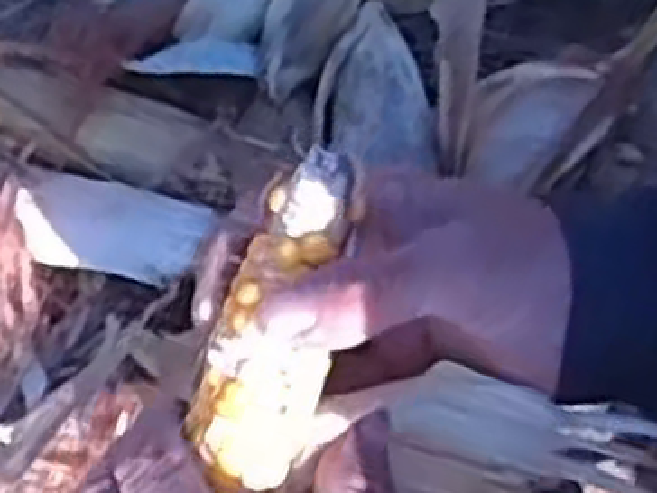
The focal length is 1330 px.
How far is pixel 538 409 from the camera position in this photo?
0.438 meters

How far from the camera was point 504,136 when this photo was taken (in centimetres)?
81.8

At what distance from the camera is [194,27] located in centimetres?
90.7

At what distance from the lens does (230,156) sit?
0.873 metres

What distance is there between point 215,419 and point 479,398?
0.089m

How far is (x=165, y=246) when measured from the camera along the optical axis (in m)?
0.847

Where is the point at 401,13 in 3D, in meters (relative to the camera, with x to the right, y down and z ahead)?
(0.051, -0.161, 0.910)

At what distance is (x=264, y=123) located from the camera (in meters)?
0.880

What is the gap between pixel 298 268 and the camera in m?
0.400

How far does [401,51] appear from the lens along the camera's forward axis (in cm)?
87.4

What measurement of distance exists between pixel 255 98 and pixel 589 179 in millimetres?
230

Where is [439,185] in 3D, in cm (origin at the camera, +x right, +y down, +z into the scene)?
(3.6, -2.0, 42.5)

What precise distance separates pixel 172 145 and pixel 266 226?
477mm

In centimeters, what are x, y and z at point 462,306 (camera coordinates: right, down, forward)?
(4.0, 1.8, 39.5)

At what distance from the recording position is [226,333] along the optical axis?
409 mm
